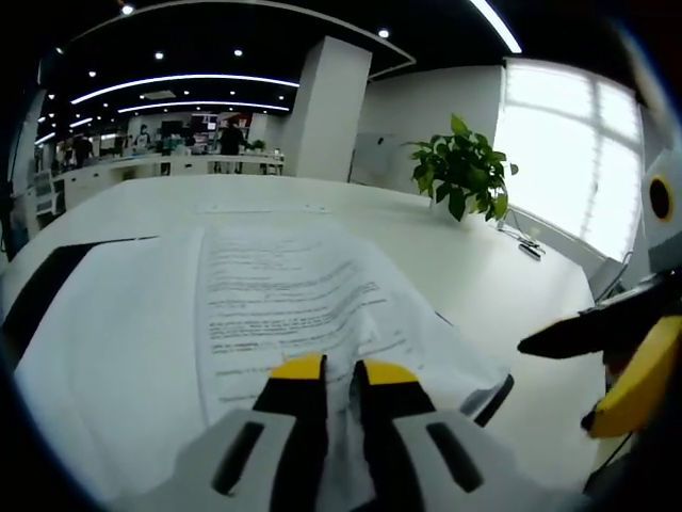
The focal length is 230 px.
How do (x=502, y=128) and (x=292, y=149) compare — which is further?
(x=292, y=149)

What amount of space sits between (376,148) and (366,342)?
3.434m

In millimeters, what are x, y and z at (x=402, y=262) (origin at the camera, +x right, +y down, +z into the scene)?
(79, 9, 296)

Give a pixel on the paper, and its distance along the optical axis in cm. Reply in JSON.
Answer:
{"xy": [289, 289], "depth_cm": 17.5}

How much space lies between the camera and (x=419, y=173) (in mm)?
723

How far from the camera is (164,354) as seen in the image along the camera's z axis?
89 millimetres

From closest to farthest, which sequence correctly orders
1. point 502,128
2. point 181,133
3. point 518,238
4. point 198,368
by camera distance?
point 198,368
point 518,238
point 502,128
point 181,133

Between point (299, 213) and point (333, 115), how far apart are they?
102.33 inches

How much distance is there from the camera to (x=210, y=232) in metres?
0.244

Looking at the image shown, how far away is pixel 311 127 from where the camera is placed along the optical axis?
236.4 cm

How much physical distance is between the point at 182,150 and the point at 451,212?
3.330 metres

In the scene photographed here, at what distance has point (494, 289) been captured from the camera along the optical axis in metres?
0.275

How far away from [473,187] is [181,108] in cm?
736.9

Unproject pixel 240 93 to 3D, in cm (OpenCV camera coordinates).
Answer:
(-290.5, -457.1, 458.2)

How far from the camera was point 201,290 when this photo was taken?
148mm

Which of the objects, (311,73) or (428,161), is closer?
(428,161)

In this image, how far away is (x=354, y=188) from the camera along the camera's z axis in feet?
3.222

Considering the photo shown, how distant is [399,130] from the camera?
2860 millimetres
